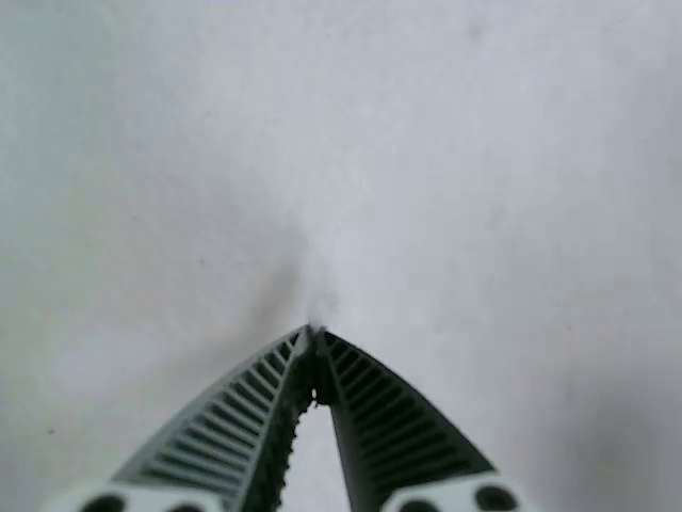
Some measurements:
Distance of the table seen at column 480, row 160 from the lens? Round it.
5 inches

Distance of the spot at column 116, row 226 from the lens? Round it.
5 inches

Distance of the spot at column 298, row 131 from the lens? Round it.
5 inches

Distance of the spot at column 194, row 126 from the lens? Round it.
5 inches

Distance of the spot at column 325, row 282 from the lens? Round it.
5 inches

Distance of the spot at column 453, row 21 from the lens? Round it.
5 inches

